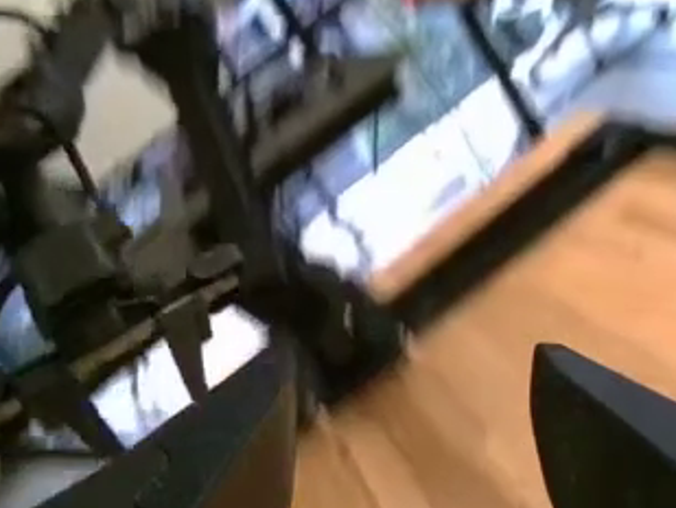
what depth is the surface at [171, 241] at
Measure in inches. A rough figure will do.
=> Around 50 in.
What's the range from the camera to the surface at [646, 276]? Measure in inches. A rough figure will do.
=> Around 22 in.
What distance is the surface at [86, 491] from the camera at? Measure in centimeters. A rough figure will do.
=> Around 6 cm.
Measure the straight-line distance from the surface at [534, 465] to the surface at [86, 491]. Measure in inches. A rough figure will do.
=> Around 18 in.
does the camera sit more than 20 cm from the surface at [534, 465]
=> Yes.
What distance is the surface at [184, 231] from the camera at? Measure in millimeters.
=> Around 1081 mm.
